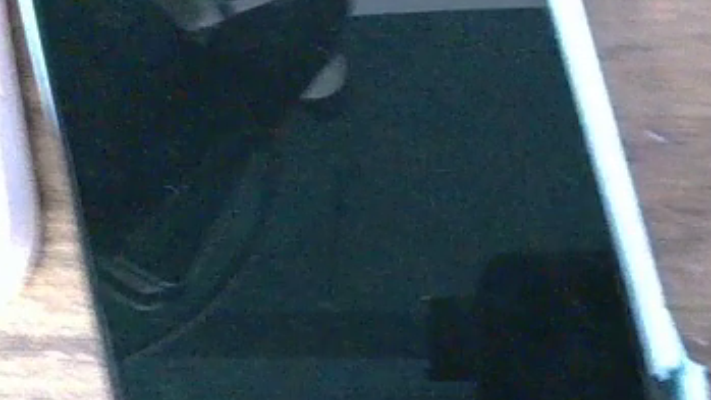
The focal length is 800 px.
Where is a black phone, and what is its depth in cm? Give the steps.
Pixel: (394, 345)
Edge pixels: (121, 396), (653, 271)
Size in pixels = sqrt((653 - 121)^2 + (396 - 271)^2) = 546 px
Physical size: about 7.9 cm
Distance from the camera = focal length * physical size / size in pixels = 800 * 7.9 / 546 = 11.6 cm
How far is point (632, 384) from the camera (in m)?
0.10
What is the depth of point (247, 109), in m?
0.11
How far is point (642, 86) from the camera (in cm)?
10.8
